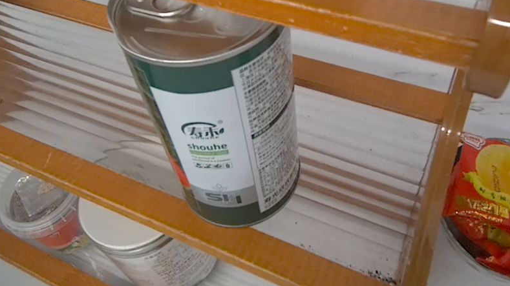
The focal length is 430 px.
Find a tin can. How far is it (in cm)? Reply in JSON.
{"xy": [207, 58], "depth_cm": 16.5}
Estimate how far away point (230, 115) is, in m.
0.184
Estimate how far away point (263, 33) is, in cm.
17.0
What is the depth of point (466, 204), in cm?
34.6
